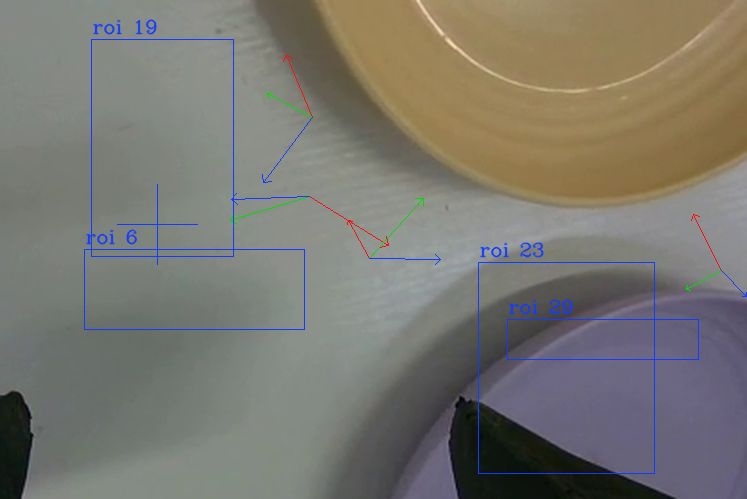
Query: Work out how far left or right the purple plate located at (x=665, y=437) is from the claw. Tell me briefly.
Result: Estimate: 16 centimetres to the right.
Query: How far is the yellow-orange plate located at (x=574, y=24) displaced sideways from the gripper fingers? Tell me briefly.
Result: 9 centimetres to the right, roughly.
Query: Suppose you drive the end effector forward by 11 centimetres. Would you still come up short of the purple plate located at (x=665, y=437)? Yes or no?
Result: no
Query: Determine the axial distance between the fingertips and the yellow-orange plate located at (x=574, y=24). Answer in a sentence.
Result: The yellow-orange plate located at (x=574, y=24) is 11 centimetres ahead.
